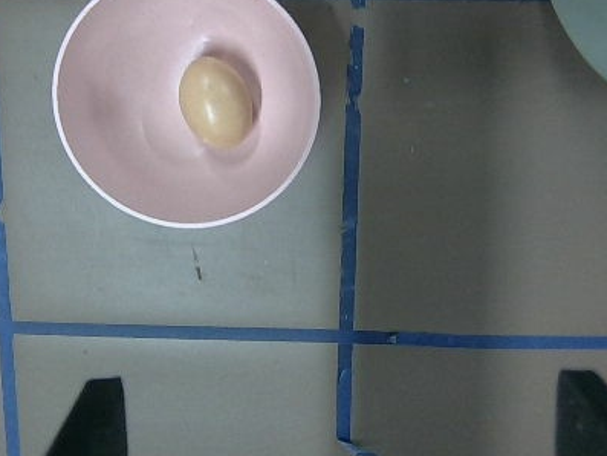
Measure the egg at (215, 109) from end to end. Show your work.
Actual span ≈ 5.3 cm
Edges: (215, 58), (215, 146)
Span in pixels = 146 − 58 = 88 px
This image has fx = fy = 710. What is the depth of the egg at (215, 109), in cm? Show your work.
Depth = focal length × actual span ÷ span in pixels = 710 × 5.3 ÷ 88 = 42.8 cm
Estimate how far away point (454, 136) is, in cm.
46.2
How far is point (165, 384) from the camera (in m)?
0.51
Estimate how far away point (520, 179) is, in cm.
46.6
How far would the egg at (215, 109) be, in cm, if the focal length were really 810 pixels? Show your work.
Depth = focal length × actual span ÷ span in pixels = 810 × 5.3 ÷ 88 = 48.8 cm
